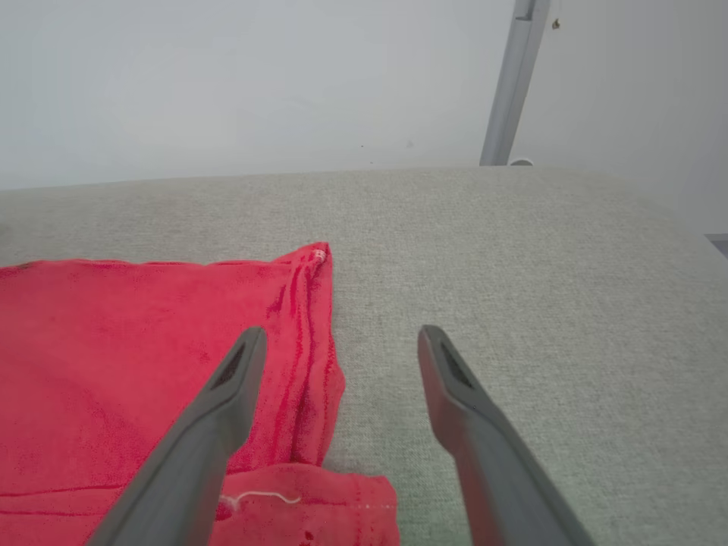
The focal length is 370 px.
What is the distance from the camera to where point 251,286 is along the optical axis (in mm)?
228

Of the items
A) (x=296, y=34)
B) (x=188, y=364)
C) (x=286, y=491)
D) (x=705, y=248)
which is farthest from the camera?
(x=296, y=34)

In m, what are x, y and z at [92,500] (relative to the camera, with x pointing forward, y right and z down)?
(0.140, -0.110, 0.093)

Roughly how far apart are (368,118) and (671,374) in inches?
16.58

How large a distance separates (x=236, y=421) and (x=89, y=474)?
126 millimetres

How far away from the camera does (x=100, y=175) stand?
50.0 cm

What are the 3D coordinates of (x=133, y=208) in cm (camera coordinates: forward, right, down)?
(31.3, -20.3, -5.7)

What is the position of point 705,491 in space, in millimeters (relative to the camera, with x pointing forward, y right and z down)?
(165, 147, 94)

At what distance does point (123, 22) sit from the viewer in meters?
0.386

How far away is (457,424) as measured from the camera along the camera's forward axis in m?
0.080

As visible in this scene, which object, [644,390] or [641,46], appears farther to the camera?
[641,46]

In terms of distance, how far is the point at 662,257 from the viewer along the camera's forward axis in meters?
0.278

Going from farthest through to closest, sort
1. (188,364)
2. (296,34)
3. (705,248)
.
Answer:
(296,34) → (705,248) → (188,364)

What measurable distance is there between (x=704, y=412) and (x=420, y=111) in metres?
0.430

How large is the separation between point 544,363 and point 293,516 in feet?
0.480

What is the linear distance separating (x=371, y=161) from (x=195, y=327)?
400mm

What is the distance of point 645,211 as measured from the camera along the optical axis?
32.8 cm

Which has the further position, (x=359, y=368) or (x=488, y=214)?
(x=488, y=214)

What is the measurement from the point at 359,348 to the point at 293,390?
48 millimetres

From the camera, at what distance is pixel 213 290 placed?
0.741 ft

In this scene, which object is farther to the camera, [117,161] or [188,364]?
[117,161]

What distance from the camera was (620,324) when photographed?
22.7 cm

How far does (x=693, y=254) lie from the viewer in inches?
11.22
